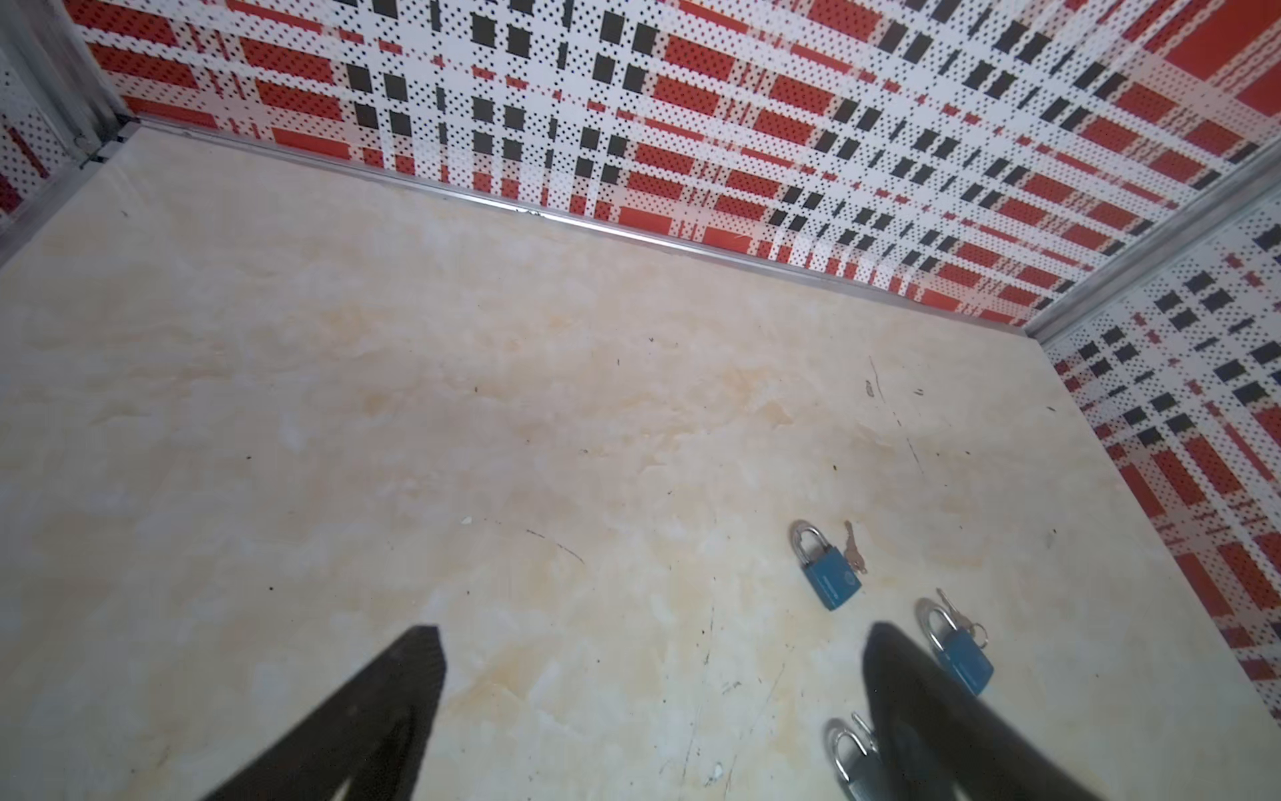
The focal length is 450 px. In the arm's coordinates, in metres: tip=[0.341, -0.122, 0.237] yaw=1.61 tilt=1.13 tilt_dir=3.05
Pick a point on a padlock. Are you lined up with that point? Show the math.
Padlock: pixel (834, 579)
Going straight down, the gripper lands at: (539, 726)
Gap right in the image ≈ 0.219 m
Gap up in the image ≈ 0.092 m
Image right, in the arm's axes = (cos(yaw), sin(yaw)) = (cos(1.61), sin(1.61)) = (-0.039, 0.999)
Image up, in the arm's axes = (-sin(yaw), cos(yaw)) = (-0.999, -0.039)
Move = gap right × image right + gap up × image up = 0.219 × (-0.039, 0.999) + 0.092 × (-0.999, -0.039) = (-0.100, 0.215) m
New position = tip + move = (0.341, -0.122) + (-0.100, 0.215) = (0.241, 0.093) m
Distance to move = √((-0.100)² + 0.215²) = 0.237 m
Lined up (within 0.02 m)? 0.237 ≥ 0.02, so no
